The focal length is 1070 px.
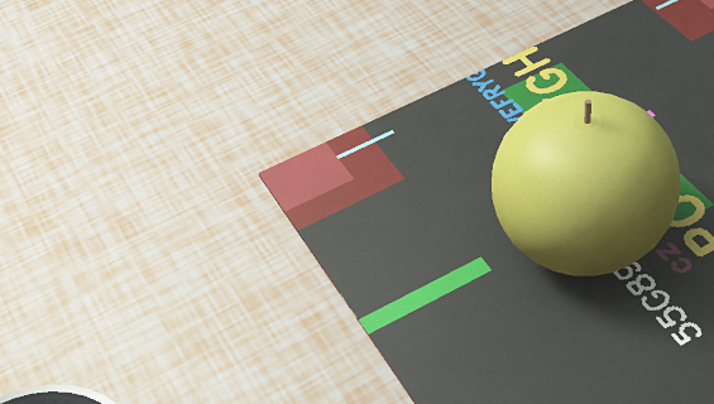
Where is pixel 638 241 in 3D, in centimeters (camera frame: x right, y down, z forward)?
(10.6, 1.5, 39.9)

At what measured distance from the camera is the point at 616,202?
0.388 metres

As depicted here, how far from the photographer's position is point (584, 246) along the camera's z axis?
396 mm

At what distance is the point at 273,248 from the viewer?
18.53 inches

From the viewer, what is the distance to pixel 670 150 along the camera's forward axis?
0.405 meters

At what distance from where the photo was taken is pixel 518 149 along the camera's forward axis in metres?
0.406

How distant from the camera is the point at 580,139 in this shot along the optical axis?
0.394 m

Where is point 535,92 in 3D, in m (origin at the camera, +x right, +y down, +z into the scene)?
(0.085, -0.052, 0.512)

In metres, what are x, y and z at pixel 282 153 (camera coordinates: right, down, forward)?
(-0.035, -0.023, 0.509)

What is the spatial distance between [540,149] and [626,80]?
132 millimetres

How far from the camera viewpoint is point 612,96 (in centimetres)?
41.4

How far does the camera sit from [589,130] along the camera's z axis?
1.297ft

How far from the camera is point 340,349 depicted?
1.411 ft
